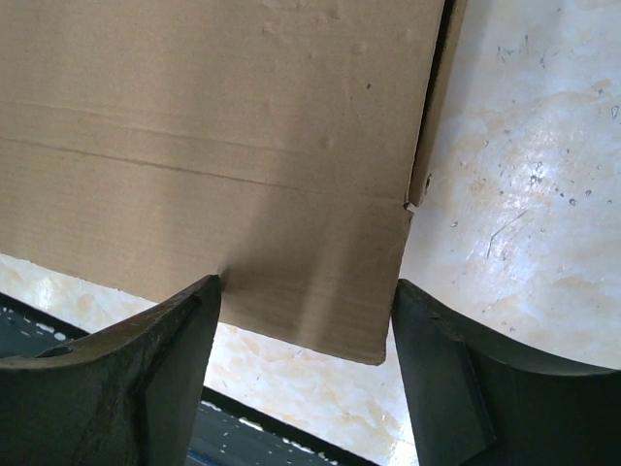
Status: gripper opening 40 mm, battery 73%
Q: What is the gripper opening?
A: 40 mm
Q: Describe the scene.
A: A piece of brown cardboard, with a fold or flap along one side, lies over a pale, glossy, marbled surface. Two dark gripper fingers reach in from the bottom of the view, on either side of the cardboard's corner. A dark strip with a speckled edge runs along the lower left.
Q: distance from camera to the box near x=213, y=146? Roughly is fine.
A: Approximately 14 cm.
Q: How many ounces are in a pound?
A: 16 ounces
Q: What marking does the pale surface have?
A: It has a mottled, marble-like pattern with small specks on it.
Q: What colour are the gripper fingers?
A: The gripper fingers are black.
